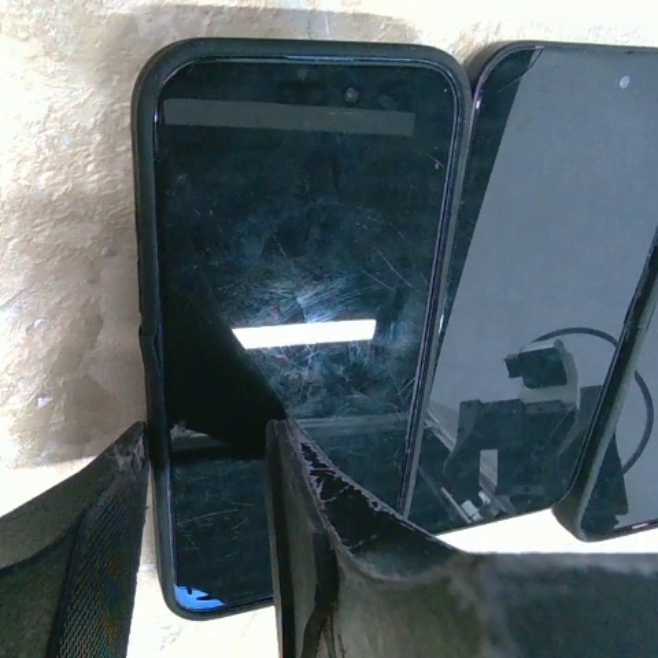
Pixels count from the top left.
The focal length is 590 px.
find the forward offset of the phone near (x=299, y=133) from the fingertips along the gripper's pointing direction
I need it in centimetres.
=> 3.1 centimetres
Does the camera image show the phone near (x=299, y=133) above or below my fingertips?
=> Above
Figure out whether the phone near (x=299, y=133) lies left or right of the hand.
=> Right
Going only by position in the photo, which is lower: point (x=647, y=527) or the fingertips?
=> Point (x=647, y=527)
